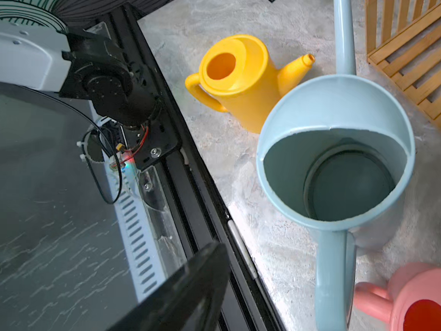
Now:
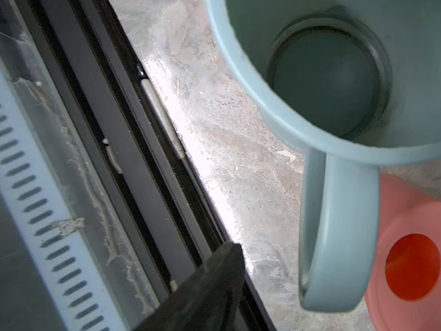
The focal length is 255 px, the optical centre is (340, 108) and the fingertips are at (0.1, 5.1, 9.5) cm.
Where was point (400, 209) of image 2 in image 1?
[404, 283]
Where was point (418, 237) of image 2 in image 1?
[425, 304]
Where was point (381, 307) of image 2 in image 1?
out of view
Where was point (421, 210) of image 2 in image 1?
[420, 278]
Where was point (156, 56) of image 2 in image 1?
[236, 202]
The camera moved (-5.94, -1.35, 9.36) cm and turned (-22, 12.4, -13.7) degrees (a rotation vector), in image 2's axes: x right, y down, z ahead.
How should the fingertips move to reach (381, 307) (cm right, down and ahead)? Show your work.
In image 1: out of view, so can't triangulate
Depth ≈ 16.0 cm
Right of the camera ≈ 2.5 cm
Down from the camera ≈ 11.6 cm
Offset = (right, down, depth) - fingertips = (2.5, 11.6, 16.0) - (0.1, 5.1, 9.5) = (2.4, 6.5, 6.5) cm
Would the fingertips close on that exact spot? no
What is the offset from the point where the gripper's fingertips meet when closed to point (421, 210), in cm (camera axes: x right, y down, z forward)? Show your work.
In image 1: (420, 278)
Lens distortion: small
Without the rotation = (420, 278) rotated by (22, -12.4, 13.7) degrees = (331, 164)
Parallax in x = 331 - 421 = -90 px
Pixels from centre = 331 - 340 = -9 px
Depth = (focal length × move right - pixels from centre × move ahead) / parallax = (255 × (-5.94) - (-9) × 9.36) / (-90) = (-1514.7 - (-84.24)) / (-90) = -1430.46 / (-90) = 15.9 cm
Right of the camera ≈ 5.1 cm
Down from the camera ≈ 5.9 cm
Offset = (right, down, depth) - fingertips = (5.1, 5.9, 15.9) - (0.1, 5.1, 9.5) = (5.0, 0.8, 6.4) cm
Would the fingertips close on that exact spot? no
